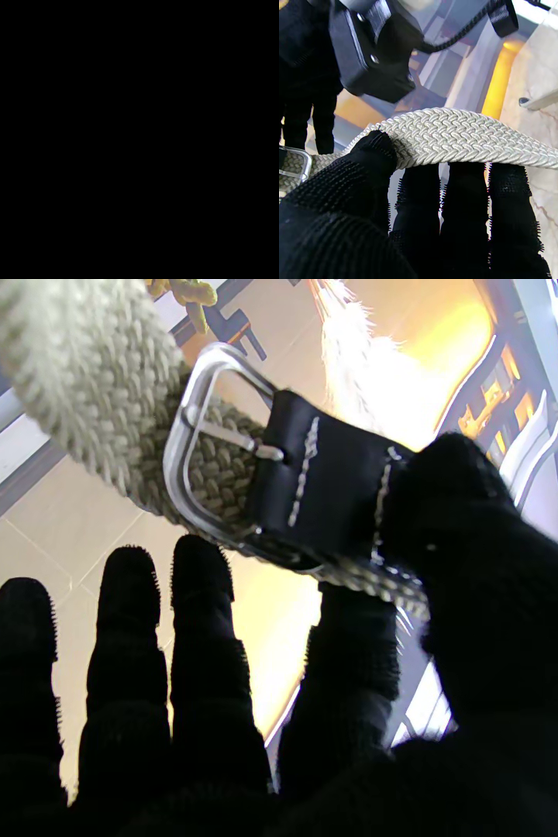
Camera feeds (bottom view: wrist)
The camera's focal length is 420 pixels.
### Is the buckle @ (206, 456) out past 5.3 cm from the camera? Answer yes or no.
yes

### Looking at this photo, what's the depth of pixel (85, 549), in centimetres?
32.7 cm

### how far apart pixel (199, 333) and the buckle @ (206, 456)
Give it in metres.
0.380 m

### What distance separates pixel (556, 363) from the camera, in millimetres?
1049 mm

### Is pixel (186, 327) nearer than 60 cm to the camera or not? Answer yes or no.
yes

